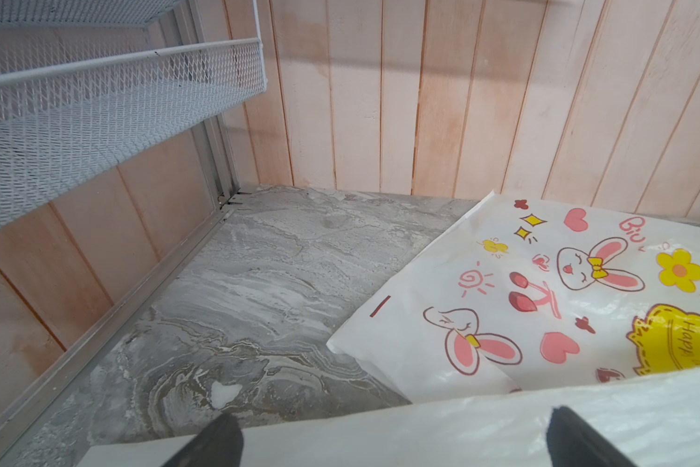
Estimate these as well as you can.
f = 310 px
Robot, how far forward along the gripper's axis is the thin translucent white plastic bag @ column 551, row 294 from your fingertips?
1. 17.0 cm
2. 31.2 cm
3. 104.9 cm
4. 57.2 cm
1.
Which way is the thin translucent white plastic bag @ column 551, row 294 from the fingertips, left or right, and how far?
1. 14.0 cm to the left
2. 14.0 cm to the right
2.
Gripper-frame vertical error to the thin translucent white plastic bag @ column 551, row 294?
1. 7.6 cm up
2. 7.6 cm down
2.
